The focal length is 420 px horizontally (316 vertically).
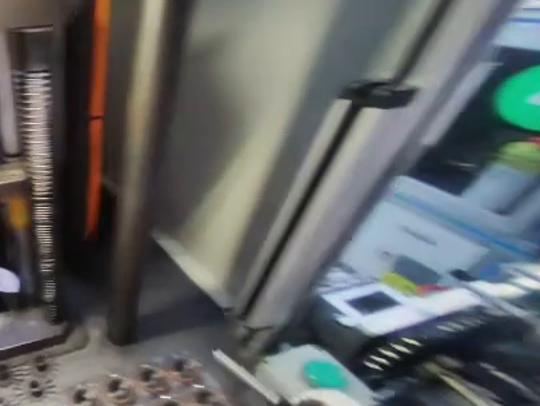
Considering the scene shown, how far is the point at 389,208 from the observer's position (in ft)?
4.239

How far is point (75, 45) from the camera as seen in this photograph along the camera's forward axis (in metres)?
0.367

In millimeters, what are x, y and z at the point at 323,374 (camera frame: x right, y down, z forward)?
(43, 235, 551)

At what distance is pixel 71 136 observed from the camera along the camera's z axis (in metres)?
0.444

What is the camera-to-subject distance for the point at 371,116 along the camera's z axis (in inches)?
13.72

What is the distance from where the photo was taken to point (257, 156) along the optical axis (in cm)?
53.8

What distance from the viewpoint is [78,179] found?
0.501 metres

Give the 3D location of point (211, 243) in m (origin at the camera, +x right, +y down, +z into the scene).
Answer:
(-0.079, 0.080, 0.675)

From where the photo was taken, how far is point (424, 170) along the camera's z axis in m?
1.193

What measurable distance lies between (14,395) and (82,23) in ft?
1.825

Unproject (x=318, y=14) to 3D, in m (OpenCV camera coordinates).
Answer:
(0.043, -0.216, 0.410)

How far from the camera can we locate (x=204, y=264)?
706mm

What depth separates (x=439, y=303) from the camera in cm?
74.1
